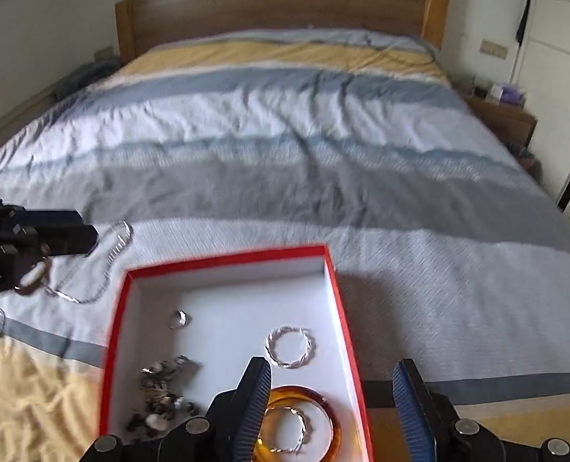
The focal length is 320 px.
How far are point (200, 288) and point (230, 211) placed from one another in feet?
0.394

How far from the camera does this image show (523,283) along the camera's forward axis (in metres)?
0.280

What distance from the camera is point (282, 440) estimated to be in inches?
7.89

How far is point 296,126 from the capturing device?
0.607 m

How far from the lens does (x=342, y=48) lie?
3.869ft

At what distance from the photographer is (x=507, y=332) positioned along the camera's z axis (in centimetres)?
23.8

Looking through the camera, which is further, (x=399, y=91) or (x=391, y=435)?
(x=399, y=91)

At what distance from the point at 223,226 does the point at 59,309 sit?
0.231 metres

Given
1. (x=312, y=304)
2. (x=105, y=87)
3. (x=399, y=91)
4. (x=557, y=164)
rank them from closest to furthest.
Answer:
(x=312, y=304), (x=399, y=91), (x=557, y=164), (x=105, y=87)

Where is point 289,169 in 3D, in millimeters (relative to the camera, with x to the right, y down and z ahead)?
(5, -91, 470)

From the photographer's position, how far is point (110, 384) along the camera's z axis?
213 mm

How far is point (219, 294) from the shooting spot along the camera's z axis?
0.999 feet

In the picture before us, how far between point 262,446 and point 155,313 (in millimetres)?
167

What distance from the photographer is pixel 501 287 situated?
27.8 centimetres

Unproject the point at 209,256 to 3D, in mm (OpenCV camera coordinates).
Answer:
(-71, 23, 295)

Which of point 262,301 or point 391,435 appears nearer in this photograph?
point 391,435

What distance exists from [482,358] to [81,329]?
405mm

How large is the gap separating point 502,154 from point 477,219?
0.310m

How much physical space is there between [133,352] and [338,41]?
138.1 centimetres

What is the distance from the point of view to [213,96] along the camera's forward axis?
32.51 inches

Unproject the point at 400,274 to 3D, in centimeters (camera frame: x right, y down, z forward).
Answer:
(11.6, 4.2, 30.5)

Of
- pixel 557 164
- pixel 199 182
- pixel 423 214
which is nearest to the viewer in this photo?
pixel 423 214

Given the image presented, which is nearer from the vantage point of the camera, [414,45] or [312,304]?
[312,304]
